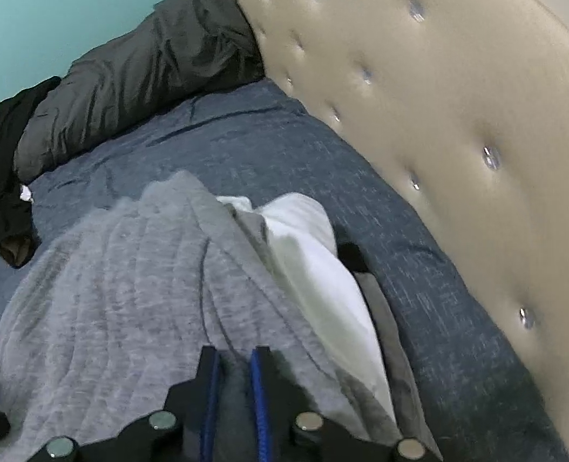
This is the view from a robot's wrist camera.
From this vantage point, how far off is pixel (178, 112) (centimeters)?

74.1cm

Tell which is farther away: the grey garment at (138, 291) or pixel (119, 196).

pixel (119, 196)

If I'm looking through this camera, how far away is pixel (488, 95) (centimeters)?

19.9cm

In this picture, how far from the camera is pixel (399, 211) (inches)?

14.7in

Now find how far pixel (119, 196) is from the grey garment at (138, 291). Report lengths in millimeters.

502mm

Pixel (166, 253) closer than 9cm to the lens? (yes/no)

no

